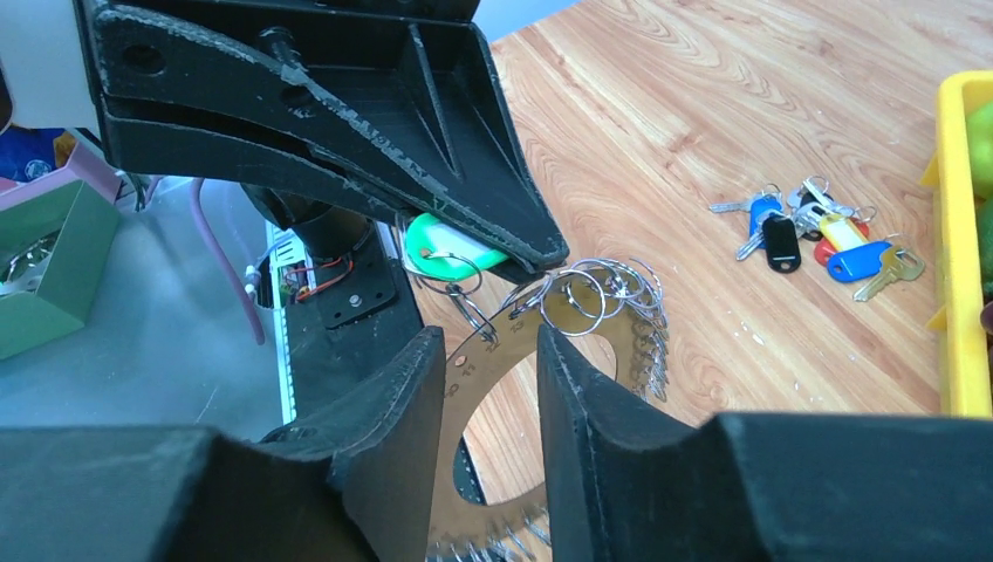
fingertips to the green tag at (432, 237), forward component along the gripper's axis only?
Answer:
0.013 metres
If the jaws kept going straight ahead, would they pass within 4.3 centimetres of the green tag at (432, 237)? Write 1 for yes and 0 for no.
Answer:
1
